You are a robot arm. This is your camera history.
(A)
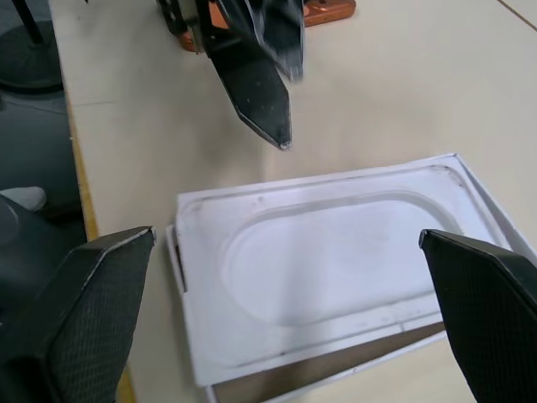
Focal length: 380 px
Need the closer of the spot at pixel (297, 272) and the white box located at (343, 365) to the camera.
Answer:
white box located at (343, 365)
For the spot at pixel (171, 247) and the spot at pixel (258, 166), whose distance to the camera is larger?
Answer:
spot at pixel (258, 166)
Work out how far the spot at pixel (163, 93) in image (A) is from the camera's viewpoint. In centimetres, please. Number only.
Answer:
26.2
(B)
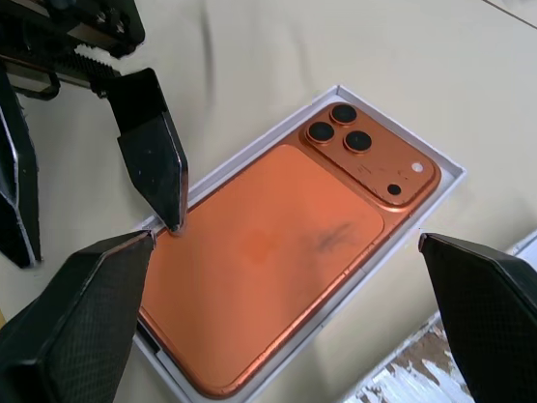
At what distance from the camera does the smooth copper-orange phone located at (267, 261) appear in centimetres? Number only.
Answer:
16.5
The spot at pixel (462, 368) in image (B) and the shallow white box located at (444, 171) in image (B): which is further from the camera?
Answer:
shallow white box located at (444, 171) in image (B)
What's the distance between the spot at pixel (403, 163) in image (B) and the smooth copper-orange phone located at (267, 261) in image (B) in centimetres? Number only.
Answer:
9.2
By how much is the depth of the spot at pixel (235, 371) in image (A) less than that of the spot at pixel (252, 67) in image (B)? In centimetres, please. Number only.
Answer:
11.2
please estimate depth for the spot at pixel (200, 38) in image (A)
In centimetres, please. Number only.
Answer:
17.1
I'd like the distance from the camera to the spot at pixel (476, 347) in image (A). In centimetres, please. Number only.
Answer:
7.6
